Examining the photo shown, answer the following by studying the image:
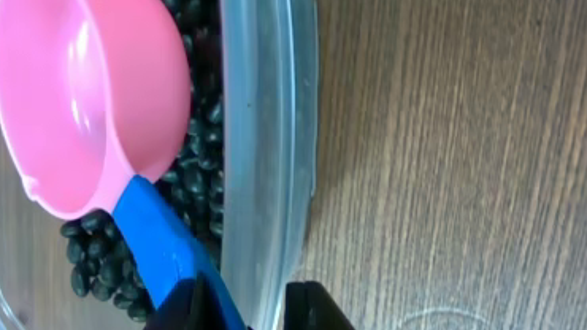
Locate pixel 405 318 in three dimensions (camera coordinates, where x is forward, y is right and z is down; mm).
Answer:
(175, 36, 49)

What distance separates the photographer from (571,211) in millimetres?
149

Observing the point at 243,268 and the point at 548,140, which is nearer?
the point at 243,268

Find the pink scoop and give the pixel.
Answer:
[88, 88]

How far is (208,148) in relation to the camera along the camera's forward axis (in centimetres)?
15.1

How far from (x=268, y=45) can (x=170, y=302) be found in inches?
2.05

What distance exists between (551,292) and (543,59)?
0.216ft

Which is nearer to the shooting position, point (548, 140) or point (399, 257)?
point (548, 140)

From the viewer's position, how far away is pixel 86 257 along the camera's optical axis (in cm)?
18.1

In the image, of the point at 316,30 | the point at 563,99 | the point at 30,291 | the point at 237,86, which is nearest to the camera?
the point at 237,86

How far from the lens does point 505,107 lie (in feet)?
0.494

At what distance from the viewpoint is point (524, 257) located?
0.512 feet

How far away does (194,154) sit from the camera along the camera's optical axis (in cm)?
15.3

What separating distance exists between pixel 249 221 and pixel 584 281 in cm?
10.1

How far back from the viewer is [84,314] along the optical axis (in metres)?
0.246

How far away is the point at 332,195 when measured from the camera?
0.179 metres

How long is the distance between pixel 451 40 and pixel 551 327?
8.7cm

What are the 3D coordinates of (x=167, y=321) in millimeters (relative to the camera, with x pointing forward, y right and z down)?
(76, -18, 22)
